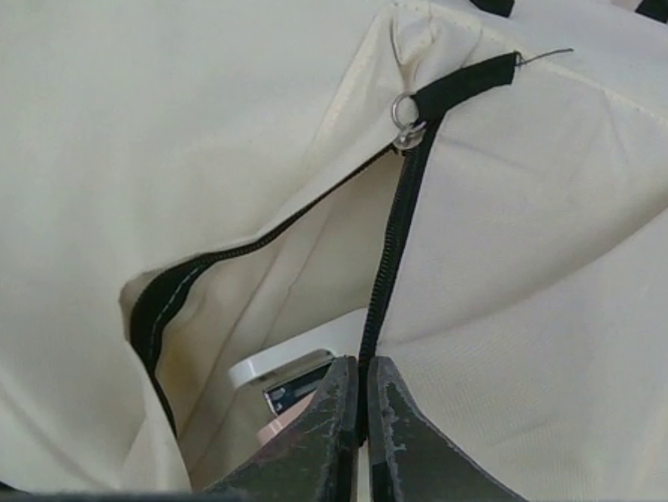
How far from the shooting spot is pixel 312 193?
246mm

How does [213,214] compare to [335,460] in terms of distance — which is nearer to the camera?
[335,460]

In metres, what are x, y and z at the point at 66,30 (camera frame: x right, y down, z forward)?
(-0.105, -0.087, 0.267)

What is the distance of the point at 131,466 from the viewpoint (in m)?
0.235

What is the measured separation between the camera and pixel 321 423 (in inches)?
4.00

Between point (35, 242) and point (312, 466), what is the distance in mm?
216

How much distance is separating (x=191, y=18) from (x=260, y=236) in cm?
9.1

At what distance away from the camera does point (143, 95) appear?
10.43 inches

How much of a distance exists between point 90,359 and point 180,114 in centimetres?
10.1

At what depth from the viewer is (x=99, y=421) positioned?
24.6 cm

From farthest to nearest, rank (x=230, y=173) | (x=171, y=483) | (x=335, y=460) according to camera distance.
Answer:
(x=230, y=173), (x=171, y=483), (x=335, y=460)

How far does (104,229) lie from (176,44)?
0.078 metres

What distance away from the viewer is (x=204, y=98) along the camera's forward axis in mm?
259

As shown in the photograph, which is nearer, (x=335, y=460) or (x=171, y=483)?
(x=335, y=460)

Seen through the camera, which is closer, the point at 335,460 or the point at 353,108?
the point at 335,460

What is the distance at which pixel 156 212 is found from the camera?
0.261 metres

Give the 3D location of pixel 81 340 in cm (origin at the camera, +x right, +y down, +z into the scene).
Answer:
(-9.6, 3.5, 25.6)

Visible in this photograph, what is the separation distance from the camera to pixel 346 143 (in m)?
0.244

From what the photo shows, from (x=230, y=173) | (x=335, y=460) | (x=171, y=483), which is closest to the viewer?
(x=335, y=460)

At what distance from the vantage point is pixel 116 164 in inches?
10.42

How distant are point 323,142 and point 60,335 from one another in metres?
0.125

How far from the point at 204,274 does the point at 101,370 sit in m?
0.053

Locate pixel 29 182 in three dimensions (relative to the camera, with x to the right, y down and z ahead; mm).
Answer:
(-120, -27, 266)
